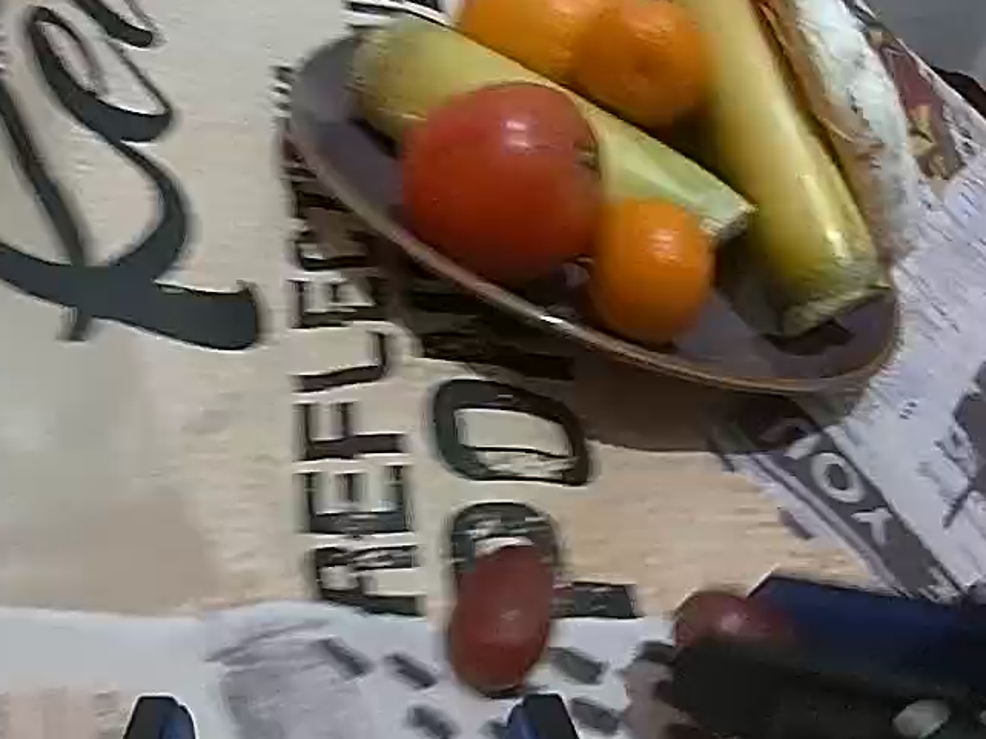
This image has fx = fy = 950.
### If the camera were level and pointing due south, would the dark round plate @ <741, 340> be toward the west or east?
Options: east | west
west

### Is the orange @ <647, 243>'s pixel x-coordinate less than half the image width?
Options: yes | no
no

